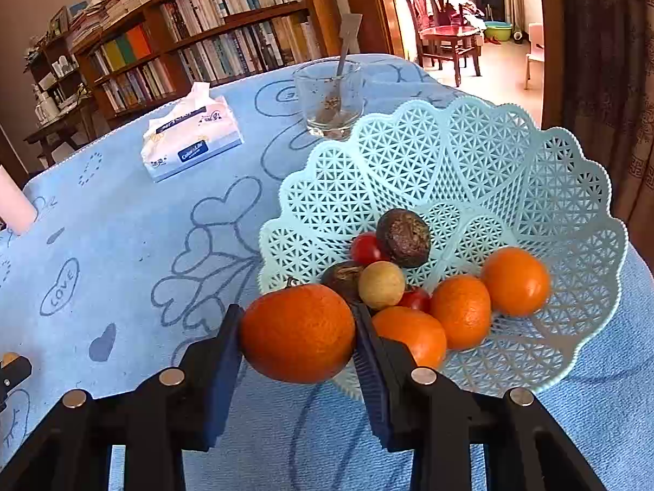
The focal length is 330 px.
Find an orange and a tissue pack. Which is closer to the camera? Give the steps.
Orange: at (296, 334), depth: about 9.8 cm
Tissue pack: at (200, 128), depth: about 38.0 cm
Compare the depths: 9.8 < 38.0
Answer: orange
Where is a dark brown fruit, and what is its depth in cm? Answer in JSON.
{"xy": [402, 233], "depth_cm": 18.8}
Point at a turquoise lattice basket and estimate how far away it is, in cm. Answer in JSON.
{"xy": [489, 182], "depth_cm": 21.2}
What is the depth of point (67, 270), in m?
0.325
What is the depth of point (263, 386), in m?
0.181
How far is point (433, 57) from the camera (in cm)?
230.8
